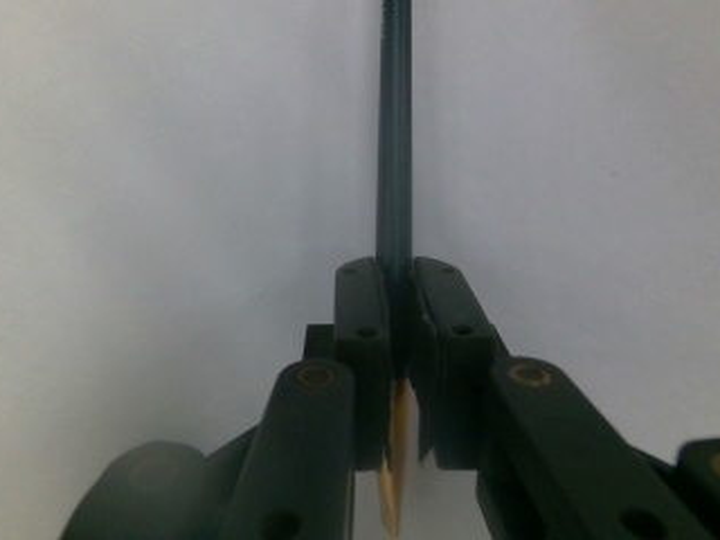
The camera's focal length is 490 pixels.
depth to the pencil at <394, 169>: 0.105 m
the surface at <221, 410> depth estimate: 0.122 m
